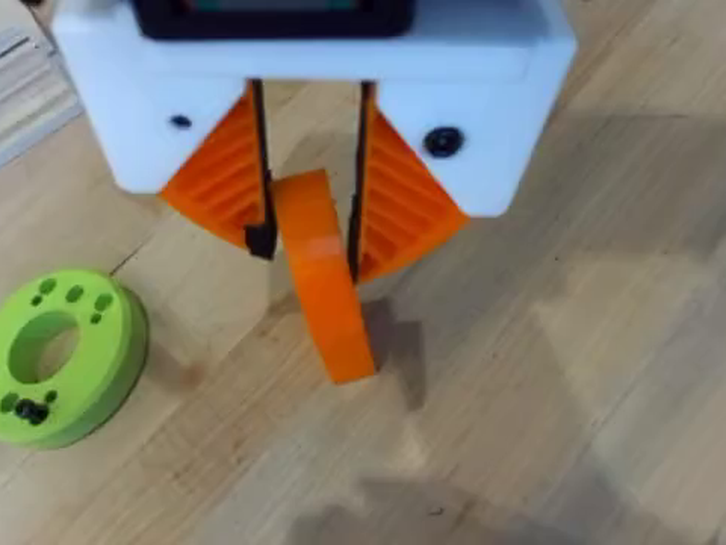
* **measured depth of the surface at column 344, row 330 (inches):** 8.0
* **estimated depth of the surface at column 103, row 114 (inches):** 5.3
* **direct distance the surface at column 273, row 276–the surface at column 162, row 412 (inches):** 3.2
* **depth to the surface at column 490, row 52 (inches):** 4.4
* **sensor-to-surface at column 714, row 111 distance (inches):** 10.6
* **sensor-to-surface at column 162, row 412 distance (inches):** 9.6
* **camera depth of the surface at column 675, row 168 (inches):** 10.1
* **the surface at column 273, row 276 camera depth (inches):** 10.6
